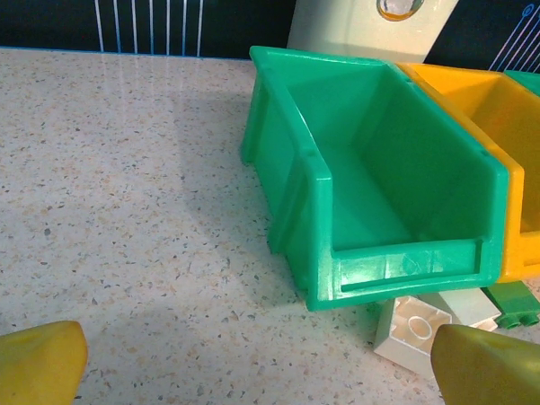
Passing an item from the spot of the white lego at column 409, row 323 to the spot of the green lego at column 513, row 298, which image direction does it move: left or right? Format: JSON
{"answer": "right"}
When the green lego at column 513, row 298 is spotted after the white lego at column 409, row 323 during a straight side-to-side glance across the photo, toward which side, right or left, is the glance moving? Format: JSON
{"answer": "right"}
